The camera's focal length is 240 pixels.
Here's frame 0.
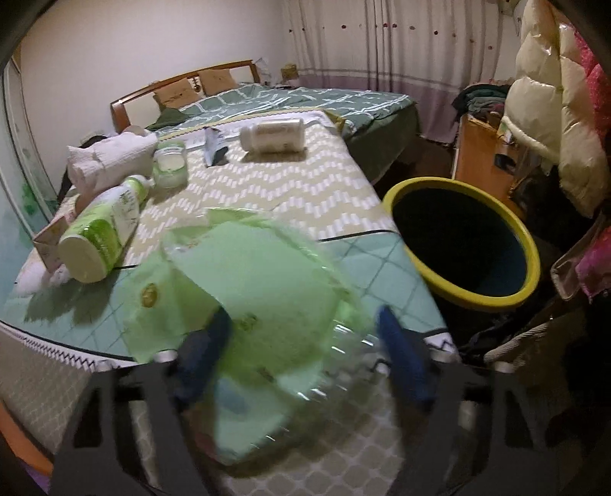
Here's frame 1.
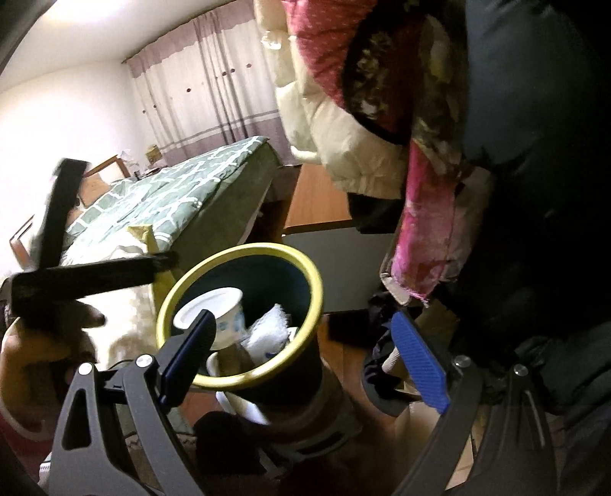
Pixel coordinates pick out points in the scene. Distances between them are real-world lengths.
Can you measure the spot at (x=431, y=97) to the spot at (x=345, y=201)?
Approx. 57.8cm.
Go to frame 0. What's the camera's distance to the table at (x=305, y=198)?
Approx. 21.1cm.
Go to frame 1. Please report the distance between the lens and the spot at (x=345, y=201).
Approx. 68.7cm.
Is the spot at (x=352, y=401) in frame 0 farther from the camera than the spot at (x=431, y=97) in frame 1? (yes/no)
No.
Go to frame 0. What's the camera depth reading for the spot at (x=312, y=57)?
Approx. 245.3cm.
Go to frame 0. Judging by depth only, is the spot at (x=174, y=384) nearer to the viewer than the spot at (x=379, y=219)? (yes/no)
Yes.
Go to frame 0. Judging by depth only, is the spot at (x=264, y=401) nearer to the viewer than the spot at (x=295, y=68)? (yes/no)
Yes.
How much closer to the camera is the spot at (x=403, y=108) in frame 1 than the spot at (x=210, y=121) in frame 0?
112.9cm.
